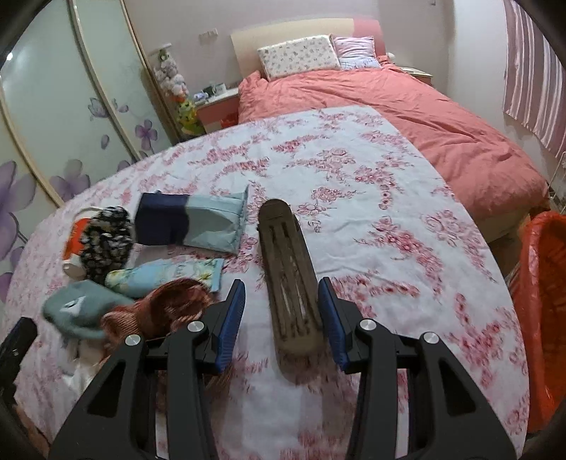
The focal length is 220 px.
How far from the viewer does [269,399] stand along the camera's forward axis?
3.75 inches

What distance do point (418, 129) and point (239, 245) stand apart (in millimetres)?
922

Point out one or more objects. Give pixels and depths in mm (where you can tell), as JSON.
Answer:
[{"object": "orange trash bag", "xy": [541, 304]}, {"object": "floral blue pouch", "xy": [166, 276]}, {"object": "coral duvet", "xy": [425, 117], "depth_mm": 781}, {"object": "grey sock", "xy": [81, 308]}, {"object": "reddish knit", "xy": [170, 308], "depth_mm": 106}]

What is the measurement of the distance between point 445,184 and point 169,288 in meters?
0.246

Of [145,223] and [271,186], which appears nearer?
[145,223]

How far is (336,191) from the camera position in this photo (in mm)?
187

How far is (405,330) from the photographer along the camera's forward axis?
0.105 metres

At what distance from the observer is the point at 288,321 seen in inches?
4.38

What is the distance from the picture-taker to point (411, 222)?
0.495 ft

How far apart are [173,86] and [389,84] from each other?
71.59 inches

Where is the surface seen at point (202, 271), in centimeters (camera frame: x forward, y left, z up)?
(14.8, 5.9, -3.0)

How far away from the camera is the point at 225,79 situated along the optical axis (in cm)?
169.3

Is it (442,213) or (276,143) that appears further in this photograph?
(276,143)

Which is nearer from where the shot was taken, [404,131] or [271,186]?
[271,186]

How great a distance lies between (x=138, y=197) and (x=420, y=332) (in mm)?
346

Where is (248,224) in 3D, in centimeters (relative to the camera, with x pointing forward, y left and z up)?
(18.2, 2.9, 0.5)

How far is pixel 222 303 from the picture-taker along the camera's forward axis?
96 mm

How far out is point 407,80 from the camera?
1162mm
